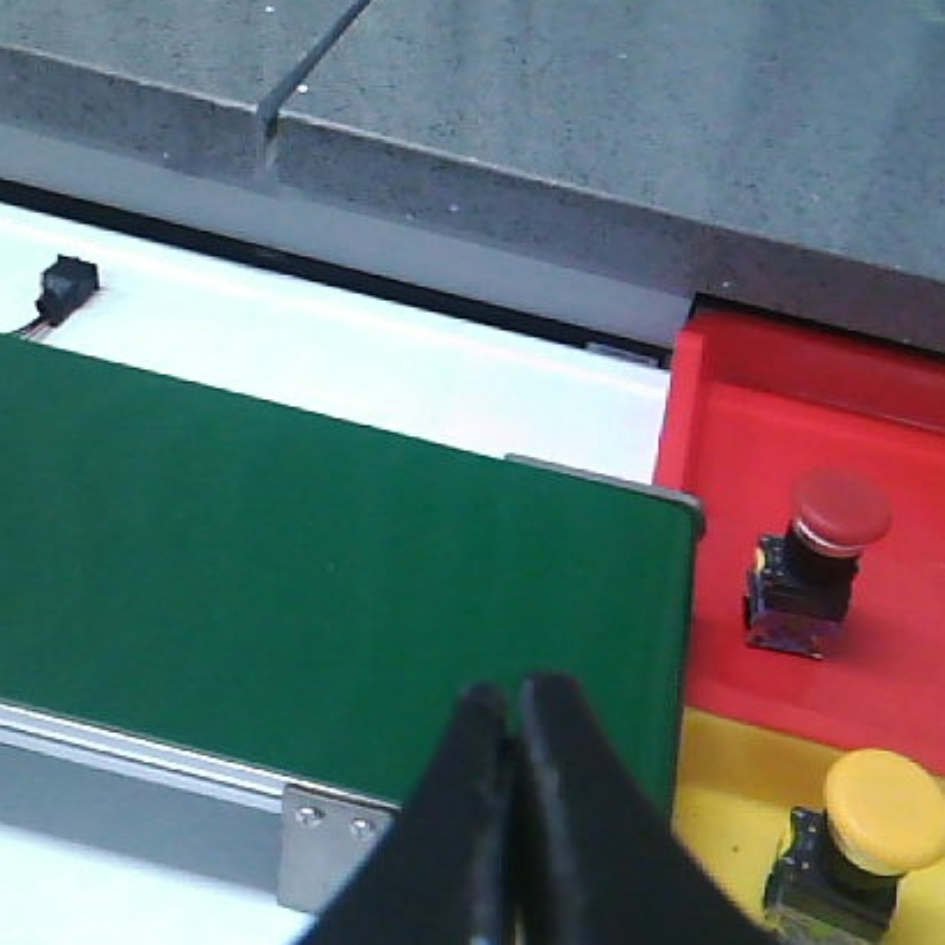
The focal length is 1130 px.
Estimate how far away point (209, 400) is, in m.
0.424
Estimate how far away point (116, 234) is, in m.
0.610
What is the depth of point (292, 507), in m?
0.394
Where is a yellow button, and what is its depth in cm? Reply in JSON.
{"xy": [888, 807], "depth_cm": 33.6}
